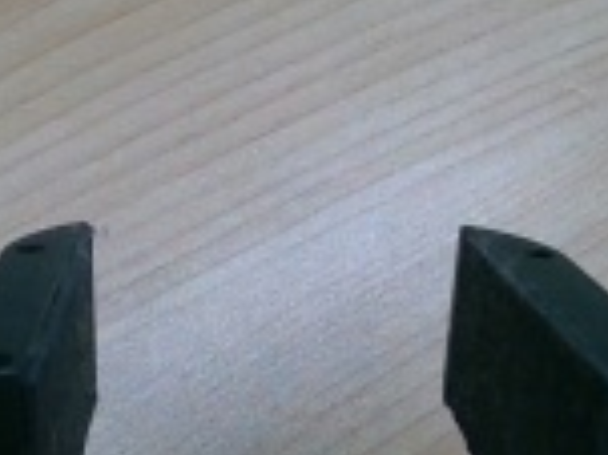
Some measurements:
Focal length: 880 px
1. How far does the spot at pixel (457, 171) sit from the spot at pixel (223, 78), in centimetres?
Around 5.0 cm.
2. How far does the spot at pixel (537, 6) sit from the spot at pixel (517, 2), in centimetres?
Around 0.4 cm.
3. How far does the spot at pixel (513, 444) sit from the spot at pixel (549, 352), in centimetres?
Around 1.3 cm.
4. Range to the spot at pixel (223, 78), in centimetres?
I'd say 17.9 cm.
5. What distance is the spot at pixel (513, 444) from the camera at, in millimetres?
Estimated at 91 mm.
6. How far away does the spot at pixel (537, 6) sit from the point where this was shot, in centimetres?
That's 20.3 cm.
